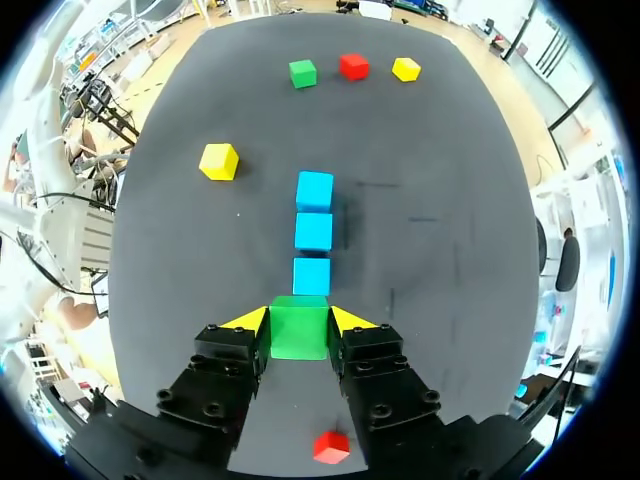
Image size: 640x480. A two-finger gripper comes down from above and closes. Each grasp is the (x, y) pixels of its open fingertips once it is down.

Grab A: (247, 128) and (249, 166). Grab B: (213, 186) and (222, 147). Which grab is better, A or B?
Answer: B

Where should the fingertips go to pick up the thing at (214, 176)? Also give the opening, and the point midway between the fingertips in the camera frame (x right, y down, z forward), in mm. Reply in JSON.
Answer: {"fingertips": [[222, 140], [225, 194]], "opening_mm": 75, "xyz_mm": [-91, -75, 218]}

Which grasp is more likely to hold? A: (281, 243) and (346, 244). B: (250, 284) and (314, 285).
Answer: A

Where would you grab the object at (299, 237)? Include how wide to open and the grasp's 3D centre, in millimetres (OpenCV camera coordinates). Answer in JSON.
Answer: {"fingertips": [[286, 233], [341, 238]], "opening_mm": 52, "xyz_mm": [9, 4, 197]}

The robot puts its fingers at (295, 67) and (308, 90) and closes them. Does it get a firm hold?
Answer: Yes

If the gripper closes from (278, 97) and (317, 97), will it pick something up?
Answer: No

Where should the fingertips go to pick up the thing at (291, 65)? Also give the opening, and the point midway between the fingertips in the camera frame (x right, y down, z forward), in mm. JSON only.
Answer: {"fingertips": [[284, 81], [321, 75]], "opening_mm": 53, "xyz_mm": [-2, -217, 239]}

